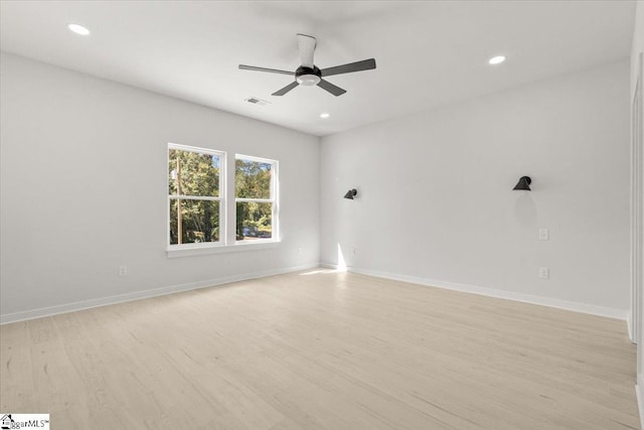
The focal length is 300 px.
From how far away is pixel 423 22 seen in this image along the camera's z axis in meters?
2.61

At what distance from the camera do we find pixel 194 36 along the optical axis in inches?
111

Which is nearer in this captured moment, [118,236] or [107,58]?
[107,58]

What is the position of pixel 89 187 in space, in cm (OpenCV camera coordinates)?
(-285, -33, 364)

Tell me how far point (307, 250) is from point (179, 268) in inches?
103

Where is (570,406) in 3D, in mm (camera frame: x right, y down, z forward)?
(1481, 1141, 1780)

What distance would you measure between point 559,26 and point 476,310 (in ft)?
9.76

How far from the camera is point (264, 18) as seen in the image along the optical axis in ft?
8.43

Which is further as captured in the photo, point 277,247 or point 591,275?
point 277,247

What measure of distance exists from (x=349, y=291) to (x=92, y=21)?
4.15 meters

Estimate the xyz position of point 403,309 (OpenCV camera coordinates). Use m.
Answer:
(0.98, 1.15, 3.62)

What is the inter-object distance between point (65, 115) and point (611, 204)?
6.31 metres

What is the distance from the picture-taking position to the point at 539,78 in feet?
12.1

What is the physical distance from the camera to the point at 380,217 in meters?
5.46

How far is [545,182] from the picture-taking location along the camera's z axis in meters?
3.76

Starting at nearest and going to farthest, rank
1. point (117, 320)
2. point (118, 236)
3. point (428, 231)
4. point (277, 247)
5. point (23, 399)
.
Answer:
point (23, 399) < point (117, 320) < point (118, 236) < point (428, 231) < point (277, 247)

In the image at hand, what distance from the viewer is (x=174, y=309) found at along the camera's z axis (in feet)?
11.8

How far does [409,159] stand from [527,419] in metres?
4.02

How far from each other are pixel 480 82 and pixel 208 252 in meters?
4.56

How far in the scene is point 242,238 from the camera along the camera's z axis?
534 centimetres

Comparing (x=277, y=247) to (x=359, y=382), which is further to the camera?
(x=277, y=247)

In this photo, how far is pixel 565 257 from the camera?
11.9ft

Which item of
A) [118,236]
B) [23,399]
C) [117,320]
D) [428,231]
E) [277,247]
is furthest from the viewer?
[277,247]
